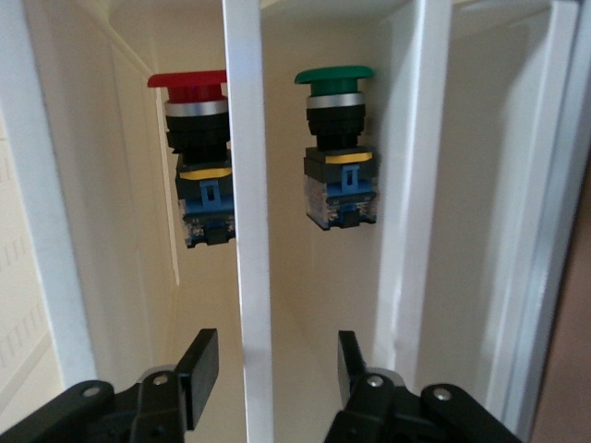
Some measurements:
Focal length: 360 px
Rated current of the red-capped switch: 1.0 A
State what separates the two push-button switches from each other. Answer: a white divider wall
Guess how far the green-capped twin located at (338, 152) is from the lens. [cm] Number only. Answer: 16.9
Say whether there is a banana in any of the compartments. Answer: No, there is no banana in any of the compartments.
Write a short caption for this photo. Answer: Red and green push buttons in a white divided bin
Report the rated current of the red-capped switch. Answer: The rated current of the red-capped switch is 1.0 A.
